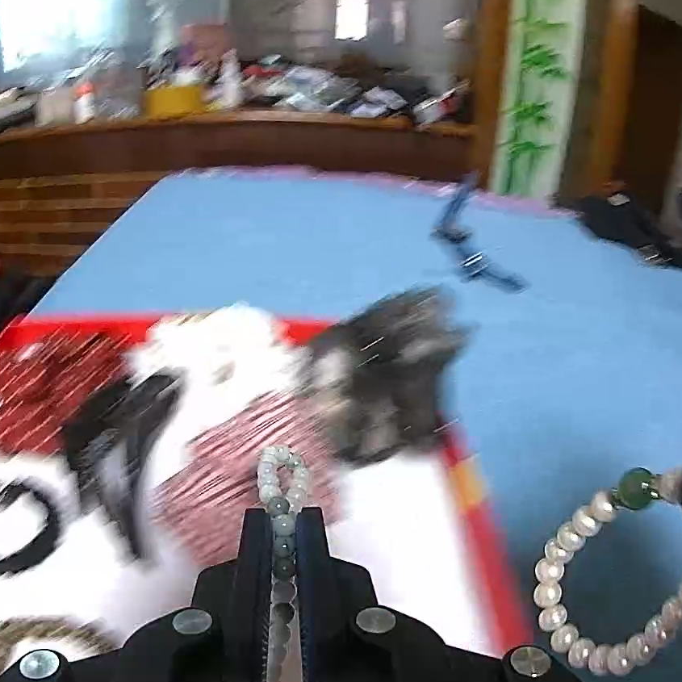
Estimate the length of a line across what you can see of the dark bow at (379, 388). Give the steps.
True size ≈ 7.7 cm
Edge pixels: (319, 419), (465, 346)
Size in pixels = √((465 − 319)² + (419 − 346)²) = 163 px
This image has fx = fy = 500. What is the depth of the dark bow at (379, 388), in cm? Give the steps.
Distance from the camera = focal length × true size ÷ size in pixels = 500 × 7.7 ÷ 163 = 23.6 cm
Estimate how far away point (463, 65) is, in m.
0.785
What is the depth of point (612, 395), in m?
0.314
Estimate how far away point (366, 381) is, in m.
0.246
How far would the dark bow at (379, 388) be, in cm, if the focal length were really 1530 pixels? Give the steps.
Distance from the camera = focal length × true size ÷ size in pixels = 1530 × 7.7 ÷ 163 = 72.3 cm
